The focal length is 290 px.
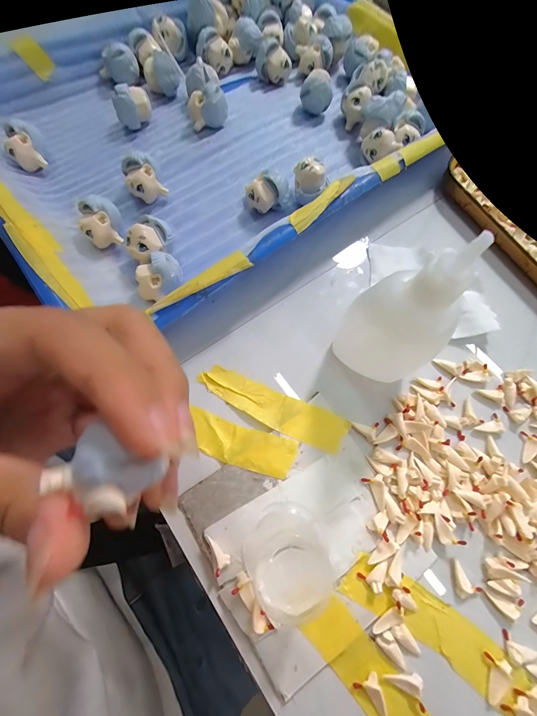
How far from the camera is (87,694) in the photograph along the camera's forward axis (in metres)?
0.17

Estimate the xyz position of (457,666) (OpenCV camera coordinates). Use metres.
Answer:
(0.082, 0.133, 0.126)

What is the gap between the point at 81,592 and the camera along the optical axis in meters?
0.22

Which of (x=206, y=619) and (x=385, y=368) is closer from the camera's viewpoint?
(x=385, y=368)

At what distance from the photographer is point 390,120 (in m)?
0.20

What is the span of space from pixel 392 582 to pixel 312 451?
0.07m

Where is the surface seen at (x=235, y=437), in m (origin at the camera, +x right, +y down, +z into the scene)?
(-0.018, 0.042, 0.153)

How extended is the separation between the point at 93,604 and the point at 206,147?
35.3cm

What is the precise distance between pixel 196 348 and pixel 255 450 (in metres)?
0.07

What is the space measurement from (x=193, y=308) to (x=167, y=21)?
245 mm

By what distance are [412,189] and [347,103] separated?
0.269 ft

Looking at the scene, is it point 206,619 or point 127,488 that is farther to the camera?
point 206,619

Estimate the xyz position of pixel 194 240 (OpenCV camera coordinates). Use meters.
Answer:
(-0.048, -0.077, 0.190)

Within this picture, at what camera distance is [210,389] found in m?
0.16

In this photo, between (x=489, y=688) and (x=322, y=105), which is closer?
(x=489, y=688)

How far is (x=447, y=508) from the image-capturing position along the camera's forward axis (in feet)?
0.47

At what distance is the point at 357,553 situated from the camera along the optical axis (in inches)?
5.28

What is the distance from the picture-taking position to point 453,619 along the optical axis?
131mm

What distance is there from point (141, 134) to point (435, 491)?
0.30 meters

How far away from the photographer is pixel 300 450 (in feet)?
0.49

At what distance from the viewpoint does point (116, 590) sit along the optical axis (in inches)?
9.01

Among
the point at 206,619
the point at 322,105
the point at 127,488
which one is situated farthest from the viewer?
the point at 206,619

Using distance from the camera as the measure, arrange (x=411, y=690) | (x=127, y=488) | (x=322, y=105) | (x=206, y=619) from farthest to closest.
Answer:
(x=206, y=619) > (x=322, y=105) > (x=411, y=690) > (x=127, y=488)
